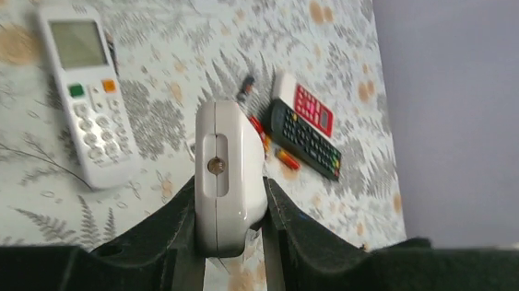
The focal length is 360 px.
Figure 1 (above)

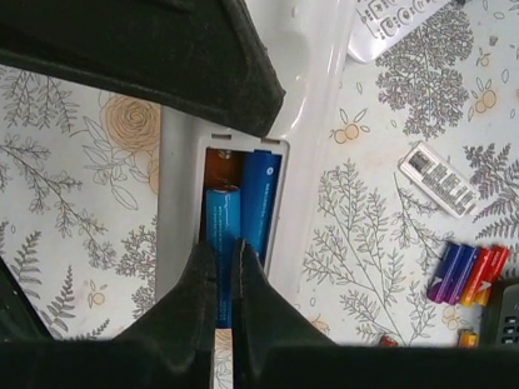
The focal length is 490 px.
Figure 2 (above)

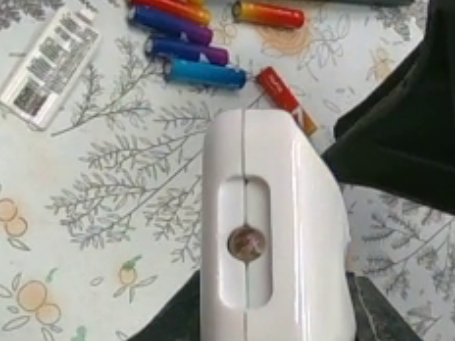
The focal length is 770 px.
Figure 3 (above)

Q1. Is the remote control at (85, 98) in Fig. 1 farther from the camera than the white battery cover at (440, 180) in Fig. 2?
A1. No.

